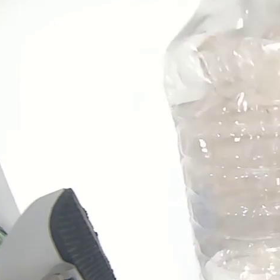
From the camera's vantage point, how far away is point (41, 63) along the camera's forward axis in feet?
0.720

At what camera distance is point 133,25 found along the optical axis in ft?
0.567

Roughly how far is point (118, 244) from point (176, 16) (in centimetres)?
17.1

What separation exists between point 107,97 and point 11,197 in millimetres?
1384

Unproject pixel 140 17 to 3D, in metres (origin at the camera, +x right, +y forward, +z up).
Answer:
(0.001, 0.169, 0.064)

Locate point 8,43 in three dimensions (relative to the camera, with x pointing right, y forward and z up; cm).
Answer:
(-8.5, 23.1, 6.2)

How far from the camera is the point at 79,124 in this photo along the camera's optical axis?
217 millimetres

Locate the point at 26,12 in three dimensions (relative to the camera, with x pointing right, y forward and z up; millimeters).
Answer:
(-67, 214, 77)

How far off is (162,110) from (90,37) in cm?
5.9

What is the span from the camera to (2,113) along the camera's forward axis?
260 mm

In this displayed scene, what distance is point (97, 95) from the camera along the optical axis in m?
0.201

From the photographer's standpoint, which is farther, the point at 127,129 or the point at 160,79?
the point at 127,129

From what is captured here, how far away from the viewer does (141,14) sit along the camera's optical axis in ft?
0.552

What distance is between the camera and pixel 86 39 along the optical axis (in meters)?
0.193

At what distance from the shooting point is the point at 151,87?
0.580 ft

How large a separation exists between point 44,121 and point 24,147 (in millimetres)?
37

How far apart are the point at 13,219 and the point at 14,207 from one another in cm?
8.0

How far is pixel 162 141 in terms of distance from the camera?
0.599 ft

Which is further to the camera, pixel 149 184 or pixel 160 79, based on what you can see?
pixel 149 184
